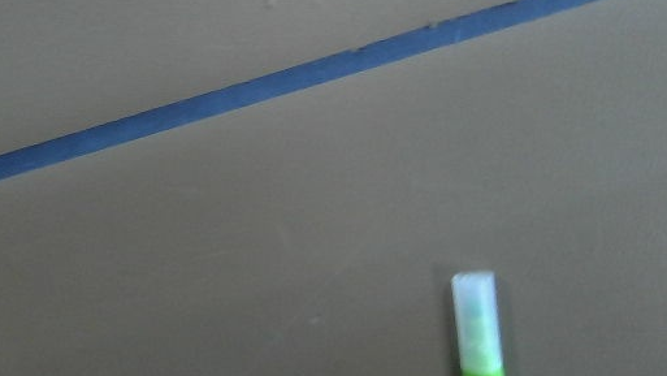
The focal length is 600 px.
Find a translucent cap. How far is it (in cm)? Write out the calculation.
Pixel: (475, 302)
Opposite edges: (472, 272), (481, 374)
Apparent size = √((481 − 472)² + (374 − 272)²) = 102 px
Physical size ≈ 4.3 cm
Depth = focal length × physical size ÷ apparent size = 600 × 4.3 ÷ 102 = 25.3 cm
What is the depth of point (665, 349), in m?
0.25
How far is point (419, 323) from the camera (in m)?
0.25
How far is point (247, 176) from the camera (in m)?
0.25
